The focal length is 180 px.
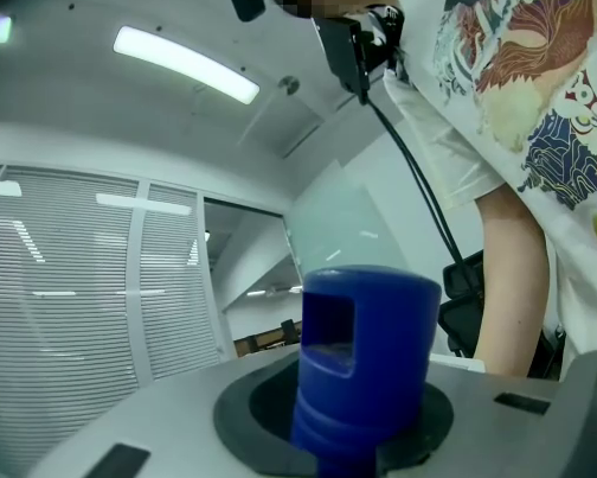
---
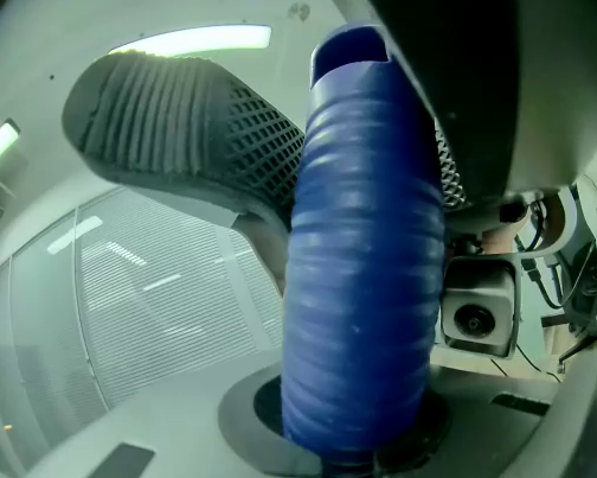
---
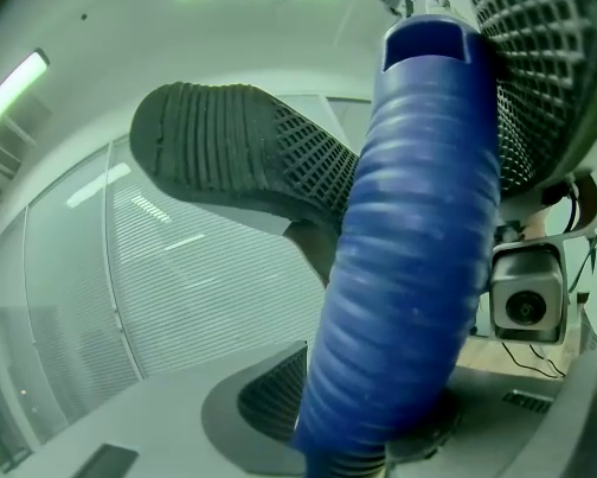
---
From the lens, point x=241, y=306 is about 1.00 m away.
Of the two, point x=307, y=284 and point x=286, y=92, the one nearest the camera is point x=307, y=284.
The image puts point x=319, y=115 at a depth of 1.37 m.
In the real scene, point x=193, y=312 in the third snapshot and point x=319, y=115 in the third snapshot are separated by 1.71 m, point to point.
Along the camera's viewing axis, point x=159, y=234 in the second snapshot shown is 1.22 m out.
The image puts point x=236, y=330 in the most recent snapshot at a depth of 0.96 m.
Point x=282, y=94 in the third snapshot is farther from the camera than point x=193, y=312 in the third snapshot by 0.40 m.
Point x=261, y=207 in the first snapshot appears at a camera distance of 2.12 m.
